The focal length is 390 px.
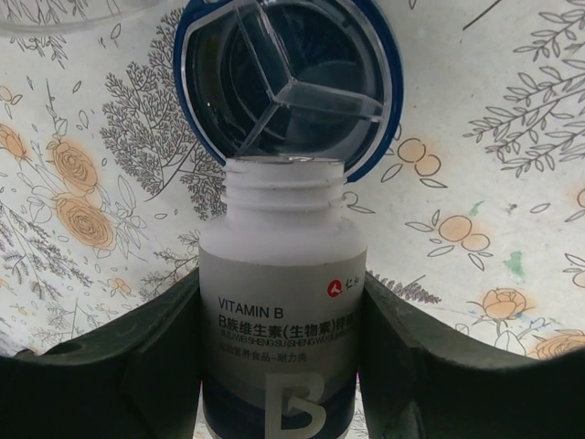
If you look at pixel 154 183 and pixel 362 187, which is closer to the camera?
pixel 362 187

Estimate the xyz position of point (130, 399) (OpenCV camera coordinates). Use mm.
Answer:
(-28, 31, 67)

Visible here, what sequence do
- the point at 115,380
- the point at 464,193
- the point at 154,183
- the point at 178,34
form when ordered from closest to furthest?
the point at 115,380, the point at 178,34, the point at 464,193, the point at 154,183

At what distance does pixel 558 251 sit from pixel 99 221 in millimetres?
221

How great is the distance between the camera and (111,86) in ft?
0.529

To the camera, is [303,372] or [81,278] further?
[81,278]

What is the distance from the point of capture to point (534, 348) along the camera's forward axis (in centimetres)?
17.5

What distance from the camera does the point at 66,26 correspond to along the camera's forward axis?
151 mm

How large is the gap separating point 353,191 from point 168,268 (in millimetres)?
126

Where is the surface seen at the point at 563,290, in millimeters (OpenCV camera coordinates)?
(105, 27, 152)

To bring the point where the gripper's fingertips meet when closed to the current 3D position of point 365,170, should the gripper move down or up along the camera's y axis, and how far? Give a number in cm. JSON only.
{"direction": "up", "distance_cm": 3.6}

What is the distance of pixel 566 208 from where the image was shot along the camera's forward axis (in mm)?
132

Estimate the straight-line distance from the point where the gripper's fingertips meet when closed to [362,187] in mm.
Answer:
45

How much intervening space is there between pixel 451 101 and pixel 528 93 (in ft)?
0.069

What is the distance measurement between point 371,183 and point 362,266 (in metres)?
0.049

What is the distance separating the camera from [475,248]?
153mm

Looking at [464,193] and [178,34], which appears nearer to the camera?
[178,34]

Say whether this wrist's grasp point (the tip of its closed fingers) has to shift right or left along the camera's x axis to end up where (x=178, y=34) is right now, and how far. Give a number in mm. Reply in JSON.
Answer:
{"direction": "left", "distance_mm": 31}

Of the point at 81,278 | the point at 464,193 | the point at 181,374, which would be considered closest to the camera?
the point at 181,374

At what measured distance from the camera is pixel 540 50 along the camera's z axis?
10.8 cm

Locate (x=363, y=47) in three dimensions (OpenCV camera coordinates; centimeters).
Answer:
(2.0, -4.8, 11.0)

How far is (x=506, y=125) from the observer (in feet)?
0.402

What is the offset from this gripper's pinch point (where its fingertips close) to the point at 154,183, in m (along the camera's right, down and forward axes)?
(-0.062, -0.038, 0.039)

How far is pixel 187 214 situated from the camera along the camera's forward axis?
19.4 centimetres

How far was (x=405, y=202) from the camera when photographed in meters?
0.150

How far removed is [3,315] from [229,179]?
1.229 feet
